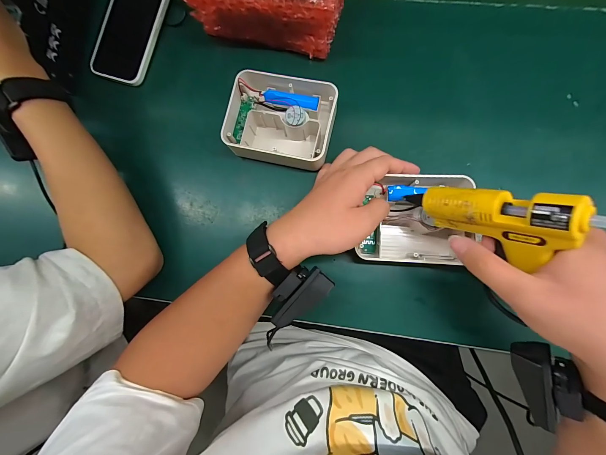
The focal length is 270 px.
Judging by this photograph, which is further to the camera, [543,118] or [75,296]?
[543,118]

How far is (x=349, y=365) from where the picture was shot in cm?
36.9

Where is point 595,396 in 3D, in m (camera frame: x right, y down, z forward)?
(0.225, 0.130, 0.209)

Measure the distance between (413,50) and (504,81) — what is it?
12.4 centimetres

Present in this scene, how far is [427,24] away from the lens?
13.93 inches

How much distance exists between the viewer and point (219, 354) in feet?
0.961

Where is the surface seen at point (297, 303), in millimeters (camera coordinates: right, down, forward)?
(-6, 75, 268)

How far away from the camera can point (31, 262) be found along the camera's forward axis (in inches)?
10.23

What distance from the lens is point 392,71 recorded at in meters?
0.367

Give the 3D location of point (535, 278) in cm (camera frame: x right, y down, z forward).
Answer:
(17.7, 3.9, 20.7)

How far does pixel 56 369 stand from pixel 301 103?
15.75 inches

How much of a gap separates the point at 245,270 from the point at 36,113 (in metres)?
0.265

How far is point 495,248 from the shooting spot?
0.803ft

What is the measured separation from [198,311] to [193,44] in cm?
37.0

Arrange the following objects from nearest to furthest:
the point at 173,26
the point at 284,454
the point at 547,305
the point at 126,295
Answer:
the point at 547,305 < the point at 284,454 < the point at 126,295 < the point at 173,26

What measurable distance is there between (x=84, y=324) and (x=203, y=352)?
0.118 meters

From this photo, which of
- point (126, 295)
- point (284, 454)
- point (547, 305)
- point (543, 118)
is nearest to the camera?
point (547, 305)

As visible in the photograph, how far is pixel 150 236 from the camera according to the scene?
325 millimetres

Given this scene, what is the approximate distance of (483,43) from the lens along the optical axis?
1.183ft

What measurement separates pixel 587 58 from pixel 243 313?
0.524 metres

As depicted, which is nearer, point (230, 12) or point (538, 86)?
point (230, 12)

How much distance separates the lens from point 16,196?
0.395 metres

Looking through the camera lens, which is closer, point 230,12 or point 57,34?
point 230,12
